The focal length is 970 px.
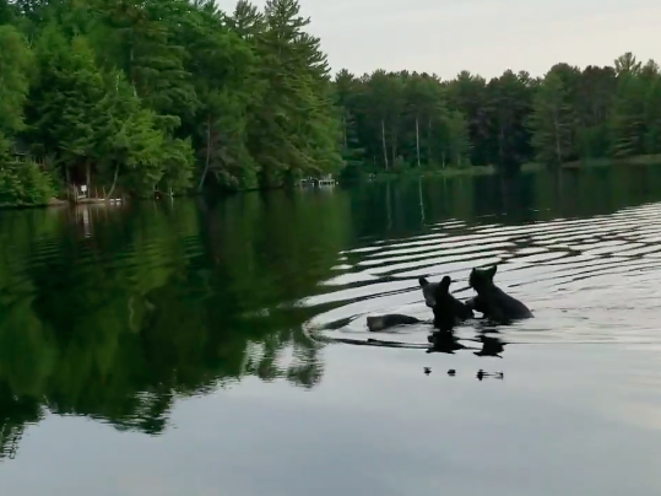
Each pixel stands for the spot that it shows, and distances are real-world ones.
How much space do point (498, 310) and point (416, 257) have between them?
8337 mm

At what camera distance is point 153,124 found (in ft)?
213

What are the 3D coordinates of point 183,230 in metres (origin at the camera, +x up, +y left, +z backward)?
(0.60, 4.95, -32.88)

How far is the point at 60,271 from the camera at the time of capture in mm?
20762

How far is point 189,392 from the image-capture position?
937cm

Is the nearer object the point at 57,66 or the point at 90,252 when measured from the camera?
the point at 90,252

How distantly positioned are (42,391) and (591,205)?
28365 millimetres

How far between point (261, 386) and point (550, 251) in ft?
38.3

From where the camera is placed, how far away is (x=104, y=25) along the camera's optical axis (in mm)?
67011

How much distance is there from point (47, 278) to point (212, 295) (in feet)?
17.3

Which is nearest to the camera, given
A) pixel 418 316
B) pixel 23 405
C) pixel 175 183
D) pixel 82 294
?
pixel 23 405

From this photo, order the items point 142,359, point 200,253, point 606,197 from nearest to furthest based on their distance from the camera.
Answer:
point 142,359
point 200,253
point 606,197

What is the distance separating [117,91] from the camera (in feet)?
204

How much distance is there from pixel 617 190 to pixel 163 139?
31734 millimetres

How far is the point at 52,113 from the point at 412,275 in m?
46.6

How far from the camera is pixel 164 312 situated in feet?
47.3

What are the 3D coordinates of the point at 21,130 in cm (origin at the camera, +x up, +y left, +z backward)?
(683, 1800, -5737)

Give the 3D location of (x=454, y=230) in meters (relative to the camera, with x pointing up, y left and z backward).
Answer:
(0.50, -3.51, -27.32)

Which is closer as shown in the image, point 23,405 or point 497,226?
point 23,405

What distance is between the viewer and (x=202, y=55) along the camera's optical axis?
75142 mm

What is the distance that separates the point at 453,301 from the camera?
1211cm

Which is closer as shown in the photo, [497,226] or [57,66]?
[497,226]

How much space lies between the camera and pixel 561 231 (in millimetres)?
24464
